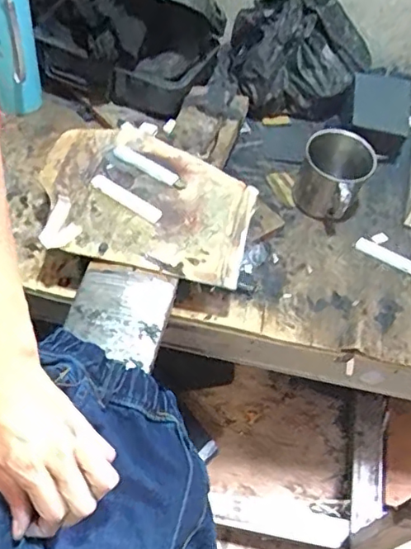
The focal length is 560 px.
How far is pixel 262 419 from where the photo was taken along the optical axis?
1429 mm

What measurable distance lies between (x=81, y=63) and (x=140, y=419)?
1.745ft

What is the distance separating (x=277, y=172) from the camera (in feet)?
2.59

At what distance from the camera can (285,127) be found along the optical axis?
85.1cm

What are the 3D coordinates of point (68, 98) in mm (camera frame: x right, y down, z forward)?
(-198, -244, 842)

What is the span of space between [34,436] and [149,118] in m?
0.52

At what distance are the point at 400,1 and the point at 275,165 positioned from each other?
1.088 feet

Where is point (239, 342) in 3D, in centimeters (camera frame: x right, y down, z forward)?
(3.9, 8.2, 66.6)

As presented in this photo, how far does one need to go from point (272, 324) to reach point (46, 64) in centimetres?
49.9

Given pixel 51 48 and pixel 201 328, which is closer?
pixel 201 328

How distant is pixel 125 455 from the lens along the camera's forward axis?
0.45 metres

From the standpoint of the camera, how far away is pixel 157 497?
0.45 m

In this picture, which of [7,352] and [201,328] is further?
[201,328]

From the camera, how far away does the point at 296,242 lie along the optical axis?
0.72 meters

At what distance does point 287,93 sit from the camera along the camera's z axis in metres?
0.84

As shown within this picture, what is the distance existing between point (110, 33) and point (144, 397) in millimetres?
484

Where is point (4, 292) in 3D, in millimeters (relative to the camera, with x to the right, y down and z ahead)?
(-156, 15, 430)

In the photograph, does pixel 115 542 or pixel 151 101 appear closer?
pixel 115 542

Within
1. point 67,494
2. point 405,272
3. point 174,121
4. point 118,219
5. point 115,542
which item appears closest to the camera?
point 67,494

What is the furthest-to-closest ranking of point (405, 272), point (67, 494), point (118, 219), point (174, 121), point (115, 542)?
1. point (174, 121)
2. point (405, 272)
3. point (118, 219)
4. point (115, 542)
5. point (67, 494)

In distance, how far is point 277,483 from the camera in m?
1.35

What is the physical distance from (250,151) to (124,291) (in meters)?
0.31

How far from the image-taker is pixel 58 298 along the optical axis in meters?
0.65
